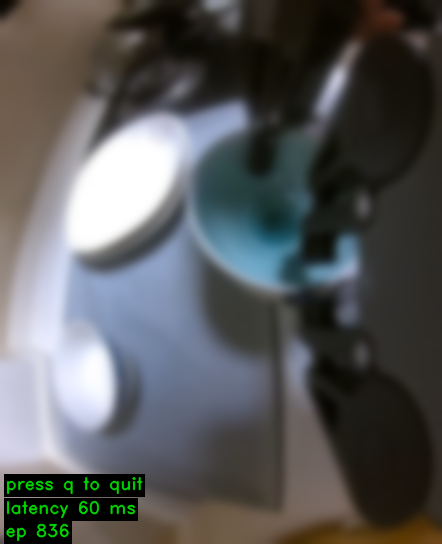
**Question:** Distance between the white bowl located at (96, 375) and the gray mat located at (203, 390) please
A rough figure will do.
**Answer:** About 139 millimetres.

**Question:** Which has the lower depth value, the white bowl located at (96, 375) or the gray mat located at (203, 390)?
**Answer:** The gray mat.

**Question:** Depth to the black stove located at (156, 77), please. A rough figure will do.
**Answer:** About 364 millimetres.

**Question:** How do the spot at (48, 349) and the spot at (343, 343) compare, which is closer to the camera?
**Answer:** The spot at (343, 343).

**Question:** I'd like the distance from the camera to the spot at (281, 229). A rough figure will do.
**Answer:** About 180 millimetres.

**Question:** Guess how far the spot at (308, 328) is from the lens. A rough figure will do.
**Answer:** About 90 millimetres.

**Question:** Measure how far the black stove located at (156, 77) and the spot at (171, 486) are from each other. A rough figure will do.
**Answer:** About 647 millimetres.

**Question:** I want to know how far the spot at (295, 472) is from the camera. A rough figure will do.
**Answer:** About 173 millimetres.

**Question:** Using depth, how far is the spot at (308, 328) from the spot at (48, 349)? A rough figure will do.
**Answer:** About 424 millimetres.

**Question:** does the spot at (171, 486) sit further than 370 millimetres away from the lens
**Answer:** No.

